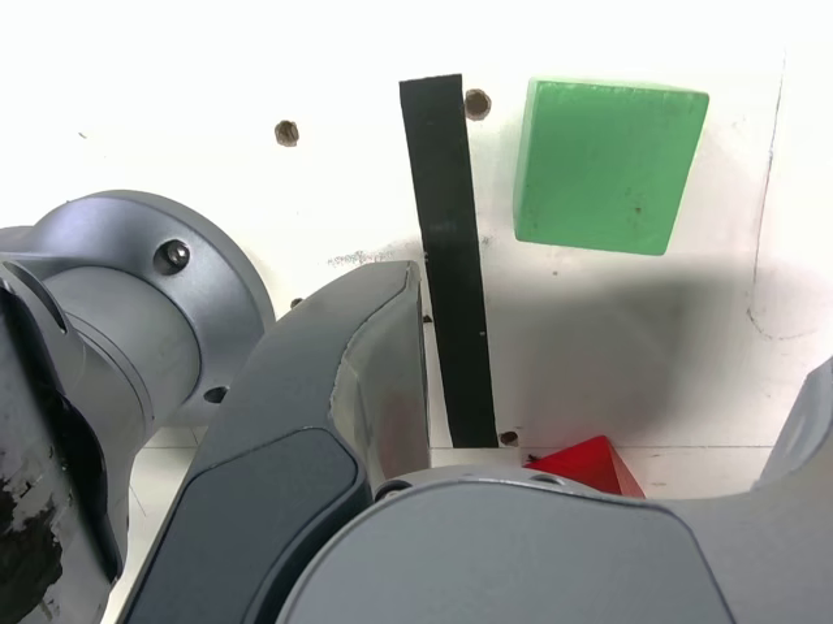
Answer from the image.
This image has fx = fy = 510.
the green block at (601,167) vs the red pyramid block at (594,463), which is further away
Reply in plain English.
The more distant is the red pyramid block.
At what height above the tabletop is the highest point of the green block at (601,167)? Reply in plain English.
It reaches 0.041 m.
